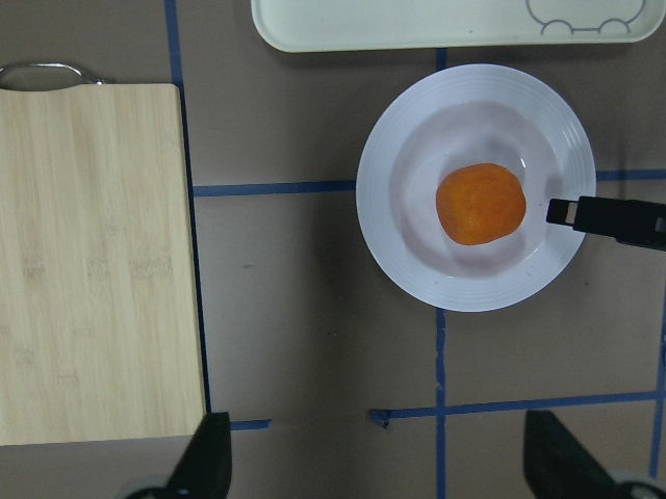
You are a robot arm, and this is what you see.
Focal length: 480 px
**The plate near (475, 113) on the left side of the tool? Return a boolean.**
false

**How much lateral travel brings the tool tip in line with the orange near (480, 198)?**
right 10.5 cm

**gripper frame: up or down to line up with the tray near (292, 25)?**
up

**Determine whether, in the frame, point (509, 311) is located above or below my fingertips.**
above

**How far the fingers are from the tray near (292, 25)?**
37.4 cm

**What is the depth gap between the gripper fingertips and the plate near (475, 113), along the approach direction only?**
29.6 cm

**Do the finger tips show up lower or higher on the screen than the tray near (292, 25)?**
lower

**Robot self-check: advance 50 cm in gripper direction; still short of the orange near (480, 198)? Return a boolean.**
false

